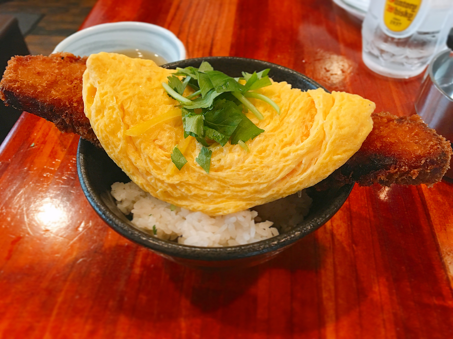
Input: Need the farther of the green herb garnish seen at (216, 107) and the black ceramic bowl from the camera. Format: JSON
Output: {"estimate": "green herb garnish"}
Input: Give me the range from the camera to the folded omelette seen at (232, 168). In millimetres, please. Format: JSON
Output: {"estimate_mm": 223}
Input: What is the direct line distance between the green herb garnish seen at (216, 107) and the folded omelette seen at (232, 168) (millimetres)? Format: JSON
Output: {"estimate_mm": 35}
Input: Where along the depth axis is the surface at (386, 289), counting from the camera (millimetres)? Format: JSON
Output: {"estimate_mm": 245}
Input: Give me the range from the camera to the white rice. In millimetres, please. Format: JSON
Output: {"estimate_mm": 236}
